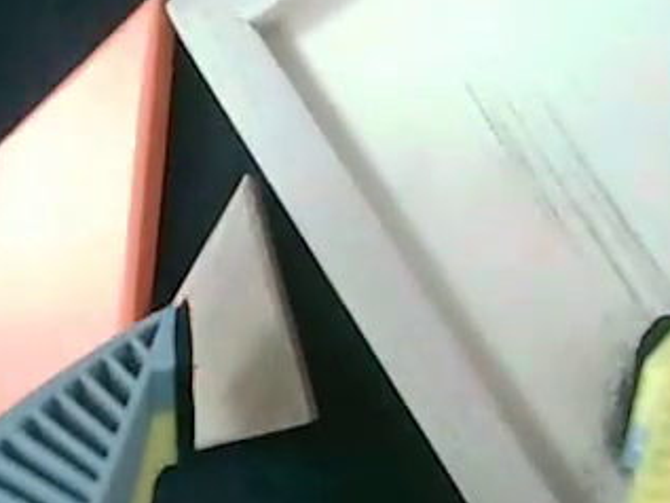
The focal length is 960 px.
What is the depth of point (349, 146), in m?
0.133
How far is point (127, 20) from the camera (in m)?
0.140
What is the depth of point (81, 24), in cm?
15.0
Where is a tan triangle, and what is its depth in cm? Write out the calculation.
Position in the image: (239, 332)
Endpoints: (210, 236), (257, 436)
Apparent size = √((257 - 210)² + (436 - 236)²) = 205 px
Actual size ≈ 2.8 cm
Distance = focal length · actual size / apparent size = 960 · 2.8 / 205 = 13.1 cm
